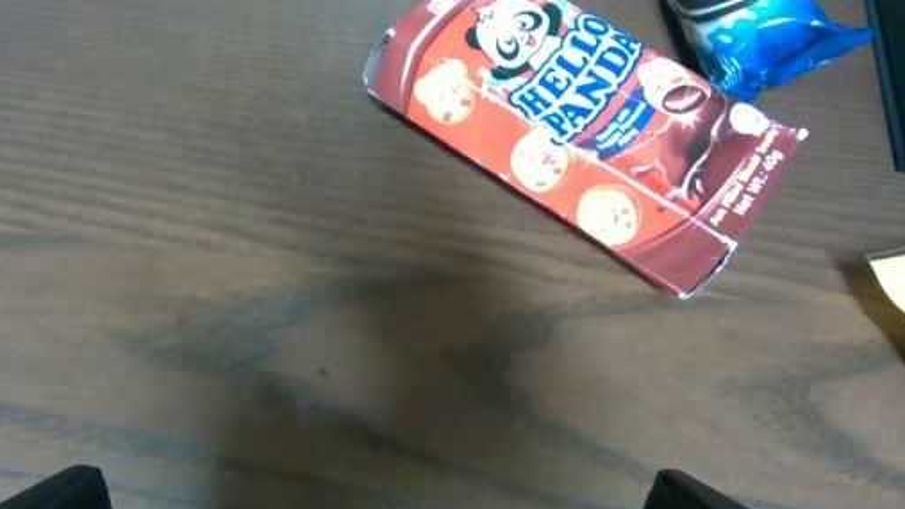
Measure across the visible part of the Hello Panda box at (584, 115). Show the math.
Actual size ≈ 13.7 cm
Edge pixels: (412, 7), (750, 220)
Apparent size = √((750 − 412)² + (220 − 7)²) = 400 px
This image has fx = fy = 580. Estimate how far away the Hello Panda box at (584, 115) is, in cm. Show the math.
Depth = focal length × actual size / apparent size = 580 × 13.7 / 400 = 19.9 cm
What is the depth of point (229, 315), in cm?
20.9
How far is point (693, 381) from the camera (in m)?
0.207
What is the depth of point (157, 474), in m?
0.188
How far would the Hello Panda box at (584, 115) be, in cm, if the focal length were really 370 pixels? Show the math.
Depth = focal length × actual size / apparent size = 370 × 13.7 / 400 = 12.7 cm
